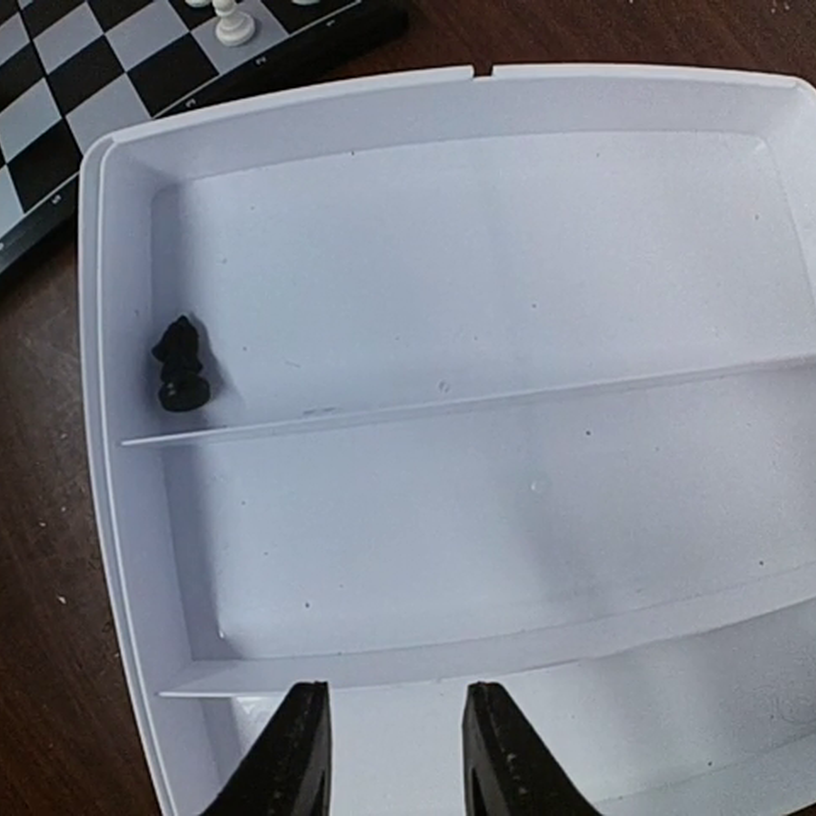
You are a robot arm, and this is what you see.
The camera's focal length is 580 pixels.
the board at (14, 84) lateral position vs fingertips: 17.4 centimeters left
finger alignment to the white tray at (551, 429): 5.3 centimeters right, 0.4 centimeters up
forward distance from the jaw tips along the gripper's pointing direction to the board at (14, 84): 17.8 centimeters
the white tray at (551, 429) forward distance from tips along the gripper's pointing direction: 10.6 centimeters
